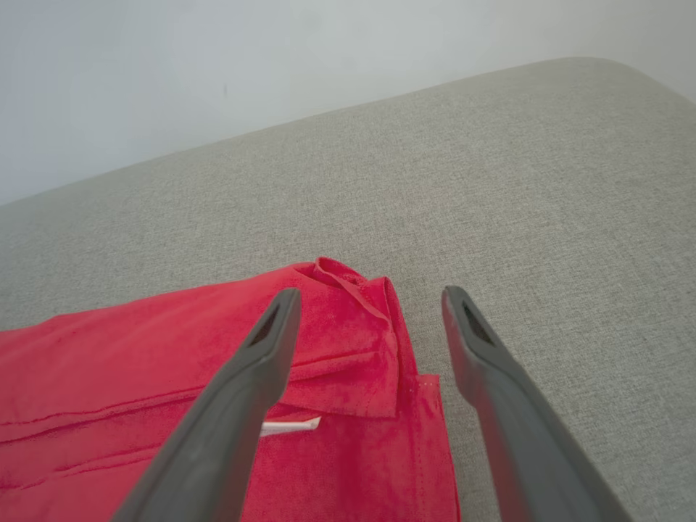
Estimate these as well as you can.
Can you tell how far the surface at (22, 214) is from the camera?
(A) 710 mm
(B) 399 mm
B
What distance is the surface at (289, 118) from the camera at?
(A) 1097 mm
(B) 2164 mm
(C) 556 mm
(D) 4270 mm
C
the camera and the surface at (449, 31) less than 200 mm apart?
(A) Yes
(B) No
B
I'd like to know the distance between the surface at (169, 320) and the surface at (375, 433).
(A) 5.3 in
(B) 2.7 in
A
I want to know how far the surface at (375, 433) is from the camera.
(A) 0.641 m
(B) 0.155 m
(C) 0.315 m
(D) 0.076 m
B
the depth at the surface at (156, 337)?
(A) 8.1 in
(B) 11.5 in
A
